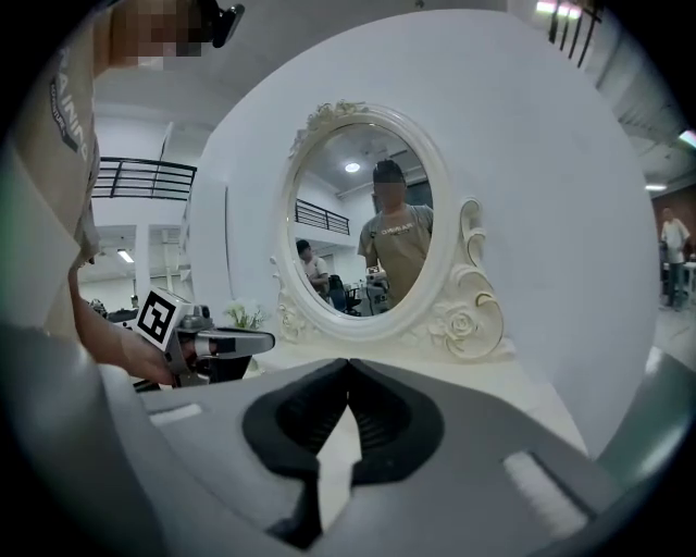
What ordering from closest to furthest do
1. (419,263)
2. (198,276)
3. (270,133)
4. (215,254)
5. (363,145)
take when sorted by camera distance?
1. (419,263)
2. (363,145)
3. (270,133)
4. (198,276)
5. (215,254)

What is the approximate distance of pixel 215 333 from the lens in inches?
7.09

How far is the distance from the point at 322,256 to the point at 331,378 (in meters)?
0.453

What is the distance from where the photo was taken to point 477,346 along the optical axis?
268 millimetres

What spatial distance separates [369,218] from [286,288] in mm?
354

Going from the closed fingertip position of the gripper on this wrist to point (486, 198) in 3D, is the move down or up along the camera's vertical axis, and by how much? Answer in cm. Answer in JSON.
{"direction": "up", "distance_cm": 20.8}

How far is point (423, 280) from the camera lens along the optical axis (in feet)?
1.018

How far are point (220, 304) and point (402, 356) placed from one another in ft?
3.730

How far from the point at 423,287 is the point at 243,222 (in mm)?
980

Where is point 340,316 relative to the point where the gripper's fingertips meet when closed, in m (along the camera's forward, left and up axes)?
(0.354, 0.018, -0.059)

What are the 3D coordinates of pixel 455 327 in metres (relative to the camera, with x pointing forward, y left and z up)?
(0.276, -0.202, -0.098)

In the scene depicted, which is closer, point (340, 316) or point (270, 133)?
point (340, 316)

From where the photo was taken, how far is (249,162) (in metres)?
0.783

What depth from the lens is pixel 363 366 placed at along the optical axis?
0.096 metres

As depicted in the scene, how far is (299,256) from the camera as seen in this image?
560mm

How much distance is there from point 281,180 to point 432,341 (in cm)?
67.8

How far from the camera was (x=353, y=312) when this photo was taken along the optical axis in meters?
0.440

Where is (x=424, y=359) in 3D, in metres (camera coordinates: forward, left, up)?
(0.331, -0.170, -0.187)

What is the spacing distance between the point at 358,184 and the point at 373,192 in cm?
5.9

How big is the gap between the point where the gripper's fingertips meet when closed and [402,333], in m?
0.287

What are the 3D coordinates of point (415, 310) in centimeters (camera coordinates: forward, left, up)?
(32.2, -13.7, -7.0)

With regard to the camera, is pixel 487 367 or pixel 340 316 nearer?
pixel 487 367

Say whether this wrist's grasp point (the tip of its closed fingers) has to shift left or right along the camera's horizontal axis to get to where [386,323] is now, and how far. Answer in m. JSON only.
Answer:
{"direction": "right", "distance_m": 0.091}

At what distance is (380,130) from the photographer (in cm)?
34.9

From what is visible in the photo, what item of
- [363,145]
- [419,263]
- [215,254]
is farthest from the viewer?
[215,254]

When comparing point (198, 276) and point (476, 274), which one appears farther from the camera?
point (198, 276)

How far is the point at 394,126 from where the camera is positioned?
308 mm
